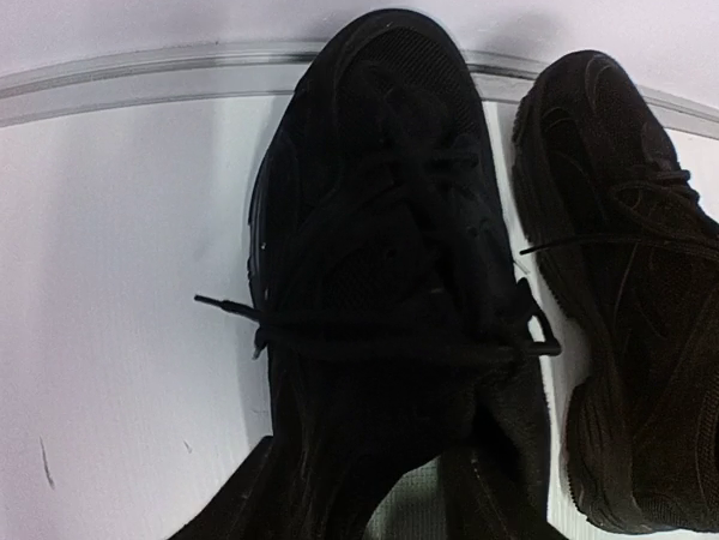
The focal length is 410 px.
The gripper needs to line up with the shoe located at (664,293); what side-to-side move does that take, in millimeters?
Measured left/right from the fingertips, the shoe located at (664,293) sits 125 mm right.

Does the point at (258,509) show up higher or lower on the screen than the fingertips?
In the shot, the point at (258,509) appears lower than the fingertips.

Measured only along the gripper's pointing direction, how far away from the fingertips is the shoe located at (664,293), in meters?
Ignoring sideways offset, the shoe located at (664,293) is ahead of the fingertips along the gripper's axis by 0.059 m.

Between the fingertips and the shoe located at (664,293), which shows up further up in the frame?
The shoe located at (664,293) is further up in the frame.

